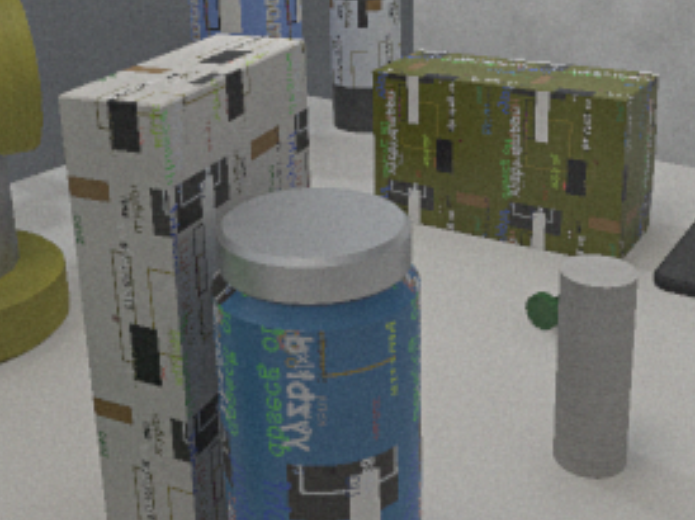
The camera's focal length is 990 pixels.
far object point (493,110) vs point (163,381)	Point (493,110).
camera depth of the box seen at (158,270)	0.31 metres.
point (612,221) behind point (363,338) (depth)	0.30 metres.
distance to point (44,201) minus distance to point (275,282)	0.43 metres.
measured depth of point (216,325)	0.30 metres.
